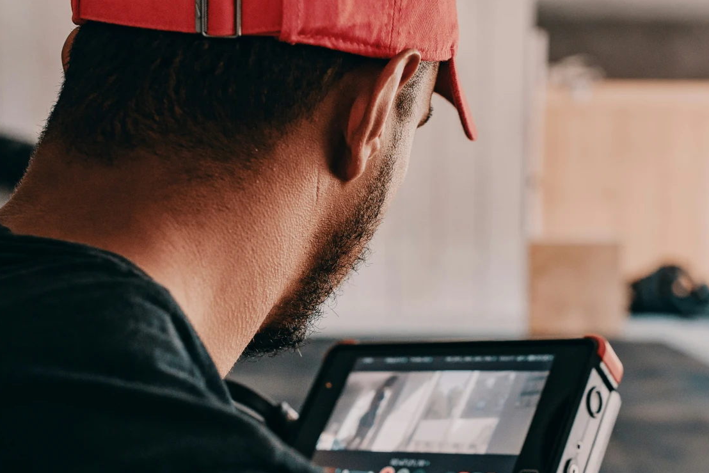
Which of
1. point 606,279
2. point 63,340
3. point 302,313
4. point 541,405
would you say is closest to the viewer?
point 63,340

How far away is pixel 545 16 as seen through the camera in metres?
9.49

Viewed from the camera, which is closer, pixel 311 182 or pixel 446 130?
pixel 311 182

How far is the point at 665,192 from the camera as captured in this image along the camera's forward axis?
8.74 metres

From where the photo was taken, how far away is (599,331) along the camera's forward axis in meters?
6.06

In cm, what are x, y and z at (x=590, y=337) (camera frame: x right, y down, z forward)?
(17, 7, 77)

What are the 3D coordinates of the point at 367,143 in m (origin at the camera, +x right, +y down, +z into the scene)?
(0.01, -0.05, 0.57)

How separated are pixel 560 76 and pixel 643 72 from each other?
4.36 feet

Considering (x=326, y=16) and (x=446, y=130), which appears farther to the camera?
(x=446, y=130)

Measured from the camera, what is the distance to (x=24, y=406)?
40 cm

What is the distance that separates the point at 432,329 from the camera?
21.6 feet

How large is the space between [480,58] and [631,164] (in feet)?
8.72

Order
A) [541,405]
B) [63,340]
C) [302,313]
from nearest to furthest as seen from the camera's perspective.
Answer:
[63,340] < [302,313] < [541,405]

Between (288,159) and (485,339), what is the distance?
1.22 feet

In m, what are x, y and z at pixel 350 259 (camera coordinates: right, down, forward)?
(0.00, 0.01, 0.64)

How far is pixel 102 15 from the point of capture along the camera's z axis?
0.55 m

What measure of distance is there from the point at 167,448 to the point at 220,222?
0.18 metres

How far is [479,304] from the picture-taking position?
6754 millimetres

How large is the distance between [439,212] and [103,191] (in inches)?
246

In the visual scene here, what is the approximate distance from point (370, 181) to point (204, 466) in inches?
10.3

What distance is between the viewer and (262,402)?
0.85m

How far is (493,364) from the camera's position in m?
0.84

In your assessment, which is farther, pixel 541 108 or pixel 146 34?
pixel 541 108
